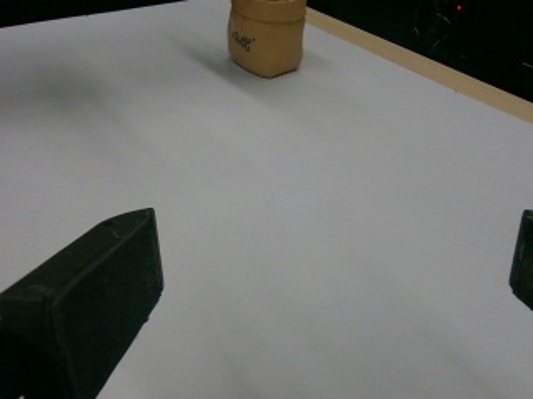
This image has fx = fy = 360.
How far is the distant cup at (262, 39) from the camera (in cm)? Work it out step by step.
Physical size ≈ 7.6 cm
Endpoints: (229, 39), (302, 39)
Size in the image = 302 − 229 = 73 px
Depth = focal length × physical size ÷ size in the image = 360 × 7.6 ÷ 73 = 37.5 cm
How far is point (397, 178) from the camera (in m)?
0.278
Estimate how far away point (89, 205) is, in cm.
23.4
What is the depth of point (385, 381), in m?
0.170
